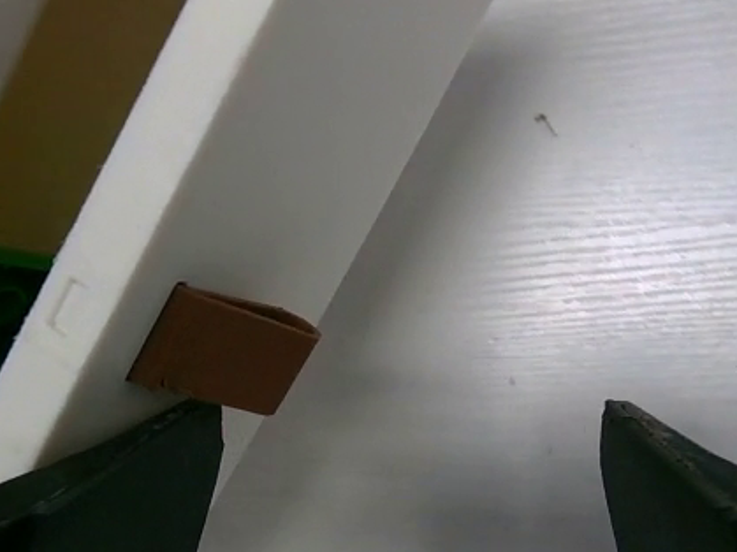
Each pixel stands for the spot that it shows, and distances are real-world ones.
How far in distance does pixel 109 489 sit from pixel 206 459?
41 millimetres

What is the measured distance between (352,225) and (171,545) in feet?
0.274

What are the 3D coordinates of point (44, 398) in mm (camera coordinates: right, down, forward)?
(-53, 20, 118)

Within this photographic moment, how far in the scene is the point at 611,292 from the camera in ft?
0.750

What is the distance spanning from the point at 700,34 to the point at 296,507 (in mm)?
221

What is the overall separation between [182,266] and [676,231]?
0.552 feet

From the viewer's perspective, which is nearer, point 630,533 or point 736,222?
point 630,533

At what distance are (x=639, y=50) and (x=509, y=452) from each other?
5.74 inches

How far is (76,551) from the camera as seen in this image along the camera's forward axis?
0.302 feet

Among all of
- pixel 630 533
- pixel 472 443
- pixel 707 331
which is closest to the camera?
pixel 630 533

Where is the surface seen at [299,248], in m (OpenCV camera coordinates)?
(-0.015, -0.006, 0.155)

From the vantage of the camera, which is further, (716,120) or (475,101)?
(475,101)

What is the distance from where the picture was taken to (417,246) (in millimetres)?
255

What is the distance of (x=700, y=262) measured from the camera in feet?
0.721

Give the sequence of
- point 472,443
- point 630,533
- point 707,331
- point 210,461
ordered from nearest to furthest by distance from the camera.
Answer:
point 630,533 → point 210,461 → point 707,331 → point 472,443

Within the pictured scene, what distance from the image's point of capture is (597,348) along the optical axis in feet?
0.748

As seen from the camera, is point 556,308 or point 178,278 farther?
point 556,308

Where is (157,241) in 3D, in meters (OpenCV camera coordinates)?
(-0.034, -0.005, 0.116)

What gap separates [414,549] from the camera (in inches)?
9.54

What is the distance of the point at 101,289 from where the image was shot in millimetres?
117

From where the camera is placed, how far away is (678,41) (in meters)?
0.231

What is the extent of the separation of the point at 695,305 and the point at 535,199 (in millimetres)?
65

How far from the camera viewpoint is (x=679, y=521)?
0.309 feet
